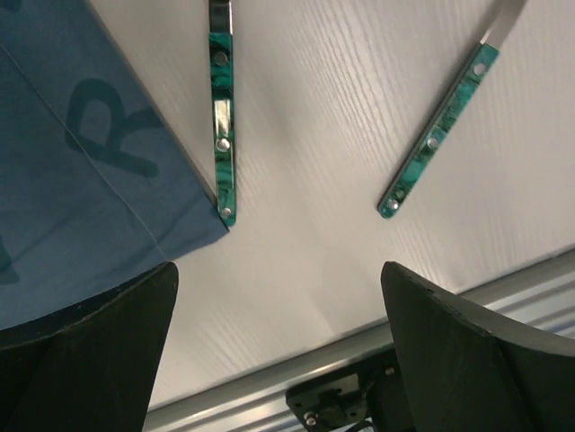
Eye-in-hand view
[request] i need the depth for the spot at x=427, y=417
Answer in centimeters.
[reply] 10.3 centimeters
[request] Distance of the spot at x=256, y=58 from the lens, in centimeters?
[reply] 19.3 centimeters
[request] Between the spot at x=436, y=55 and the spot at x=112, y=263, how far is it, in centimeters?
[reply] 24.5 centimeters
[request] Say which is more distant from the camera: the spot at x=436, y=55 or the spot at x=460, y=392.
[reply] The spot at x=436, y=55
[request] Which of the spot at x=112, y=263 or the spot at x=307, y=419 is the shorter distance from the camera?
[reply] The spot at x=112, y=263
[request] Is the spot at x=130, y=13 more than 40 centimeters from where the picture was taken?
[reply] No
